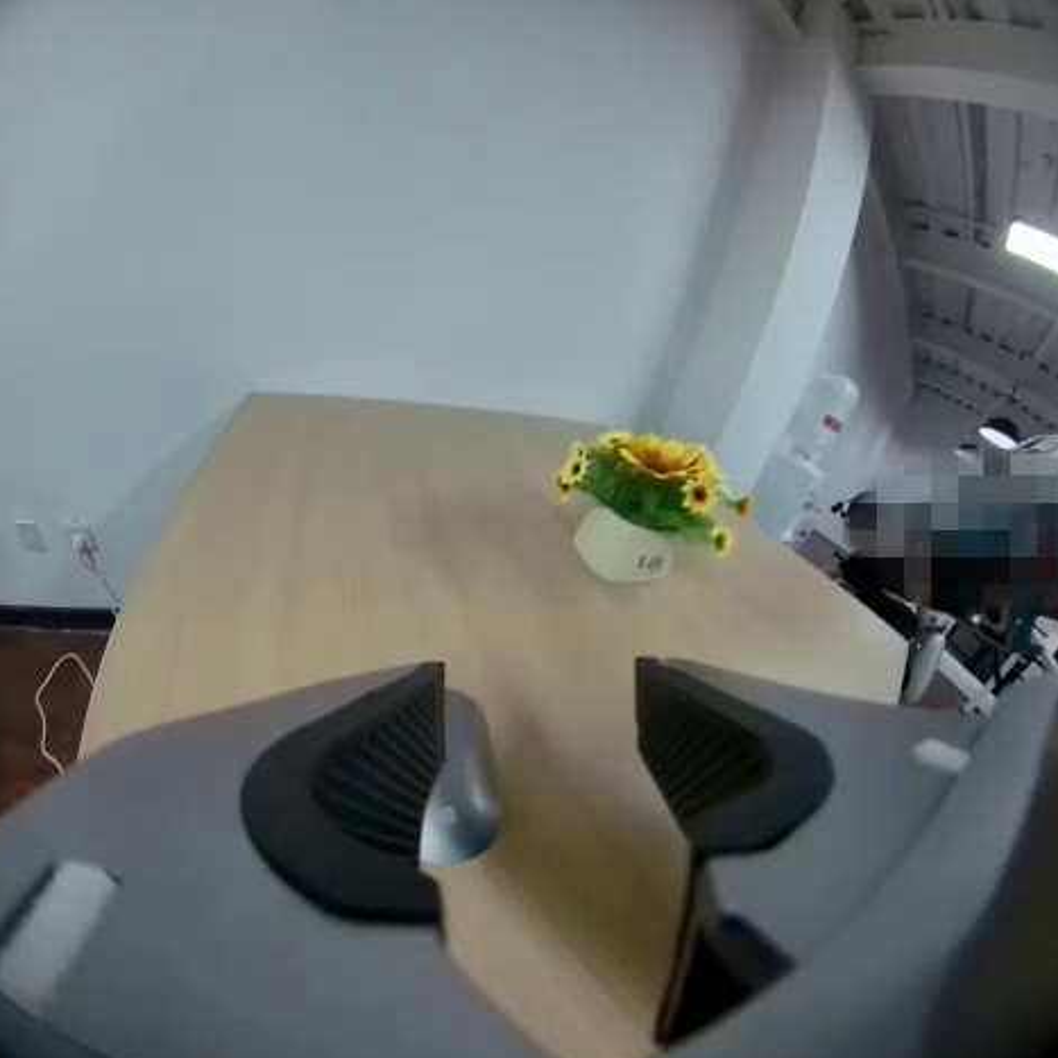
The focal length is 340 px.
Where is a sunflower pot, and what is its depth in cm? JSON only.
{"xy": [621, 551], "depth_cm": 37.2}
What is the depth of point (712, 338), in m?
1.06
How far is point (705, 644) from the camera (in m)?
0.34
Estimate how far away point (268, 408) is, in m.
0.53
